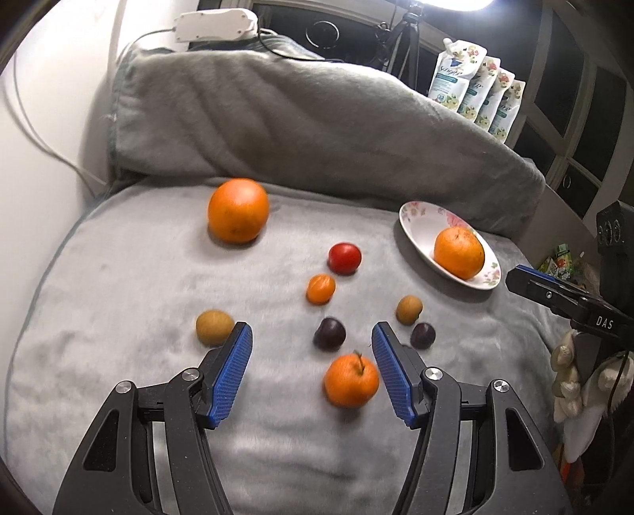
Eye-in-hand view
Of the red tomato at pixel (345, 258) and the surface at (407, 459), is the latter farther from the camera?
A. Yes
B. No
B
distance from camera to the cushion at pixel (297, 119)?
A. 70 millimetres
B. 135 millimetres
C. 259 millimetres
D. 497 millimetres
C
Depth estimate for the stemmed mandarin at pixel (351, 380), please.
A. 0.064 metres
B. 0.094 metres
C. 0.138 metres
C
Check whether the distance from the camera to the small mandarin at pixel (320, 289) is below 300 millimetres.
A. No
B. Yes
B
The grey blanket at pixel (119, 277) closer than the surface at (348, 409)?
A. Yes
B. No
B
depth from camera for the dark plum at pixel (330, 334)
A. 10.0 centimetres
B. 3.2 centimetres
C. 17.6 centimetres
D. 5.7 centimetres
C
